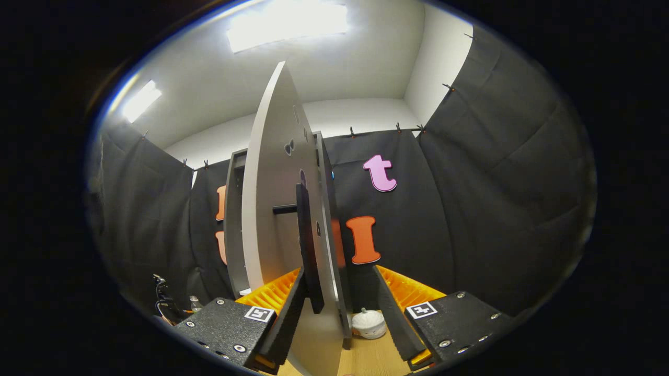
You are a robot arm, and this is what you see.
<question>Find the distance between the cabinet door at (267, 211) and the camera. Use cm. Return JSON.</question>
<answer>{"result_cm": 14.5}</answer>
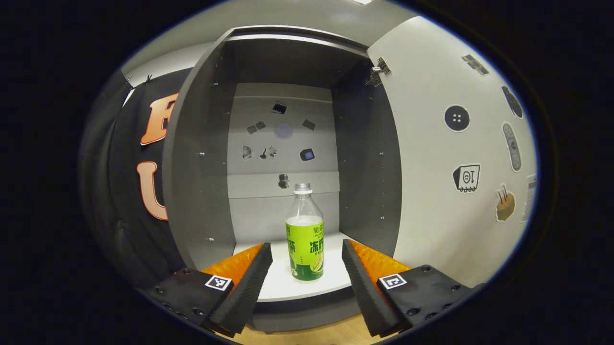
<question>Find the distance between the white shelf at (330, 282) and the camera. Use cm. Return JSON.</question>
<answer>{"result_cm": 21.0}</answer>
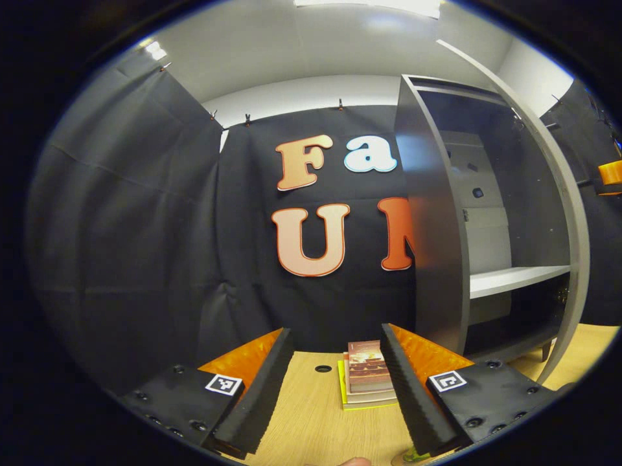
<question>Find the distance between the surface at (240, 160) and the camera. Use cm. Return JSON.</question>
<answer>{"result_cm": 92.1}</answer>
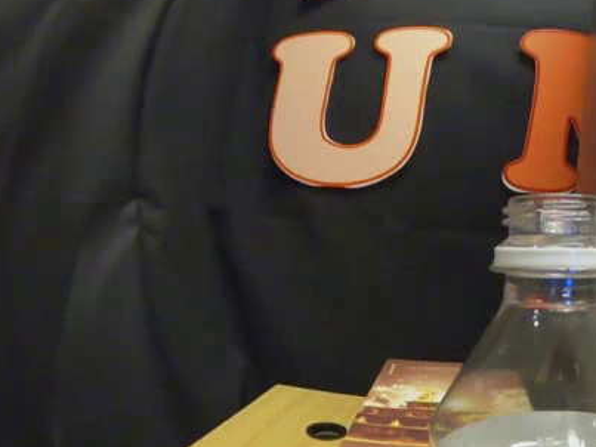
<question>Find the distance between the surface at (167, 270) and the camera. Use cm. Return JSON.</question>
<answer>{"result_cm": 85.6}</answer>
